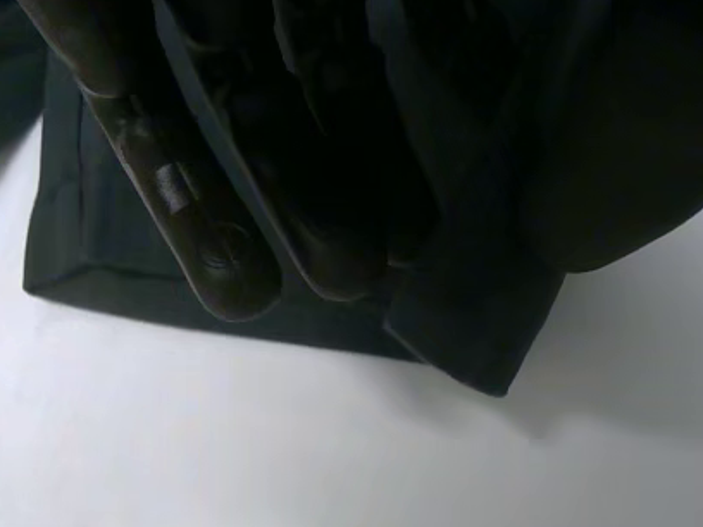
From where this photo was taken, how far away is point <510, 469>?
About 6.8 inches.
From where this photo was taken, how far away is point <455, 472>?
About 7.0 inches.
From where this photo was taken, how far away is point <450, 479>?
About 7.0 inches.
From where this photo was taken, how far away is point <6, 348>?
About 11.8 inches.
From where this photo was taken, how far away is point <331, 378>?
About 8.2 inches.
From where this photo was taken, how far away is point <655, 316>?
About 6.5 inches.
